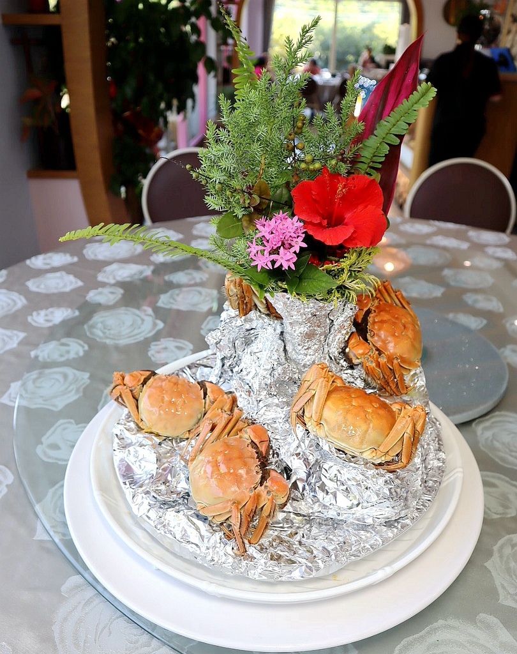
Depth estimate for the large white platter at pixel [270, 617], please. No need to be exact. Don't use digits.
twenty-eight inches
Exceeds 20 inches in width: the white ceramic plate at pixel [263, 588]?
nope
Depth estimate for the gray round plate at pixel [459, 368], please. No need to be exact. Don't use digits.
forty-three inches
